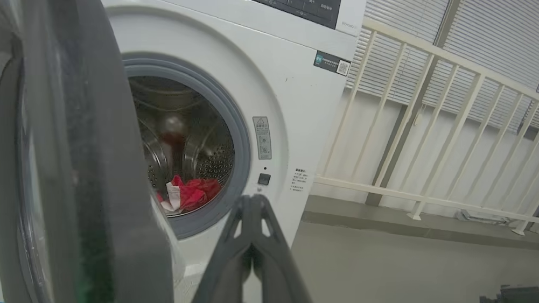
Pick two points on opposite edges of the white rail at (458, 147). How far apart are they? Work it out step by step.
True size ≈ 86.3 cm
Edges: (437, 205), (487, 69)
Size in pixels = √((487 - 437)² + (205 - 69)²) = 145 px
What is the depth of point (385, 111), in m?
1.548
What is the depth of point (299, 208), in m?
0.510
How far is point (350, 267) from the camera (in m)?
1.132
